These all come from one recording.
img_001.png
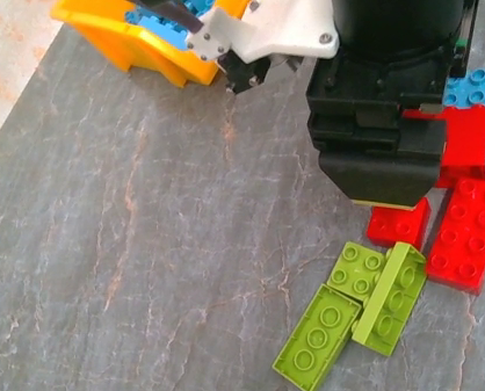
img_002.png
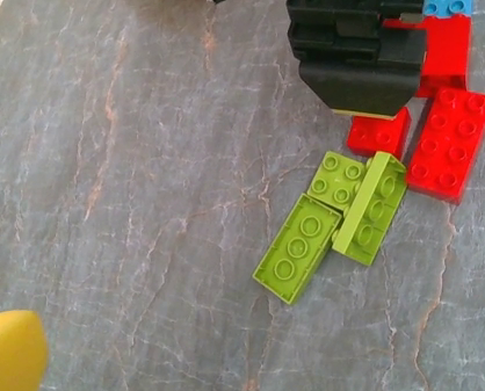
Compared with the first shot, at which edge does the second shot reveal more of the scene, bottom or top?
bottom
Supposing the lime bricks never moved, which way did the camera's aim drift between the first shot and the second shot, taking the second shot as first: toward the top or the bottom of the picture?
the top
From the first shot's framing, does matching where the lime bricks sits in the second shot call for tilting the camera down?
yes
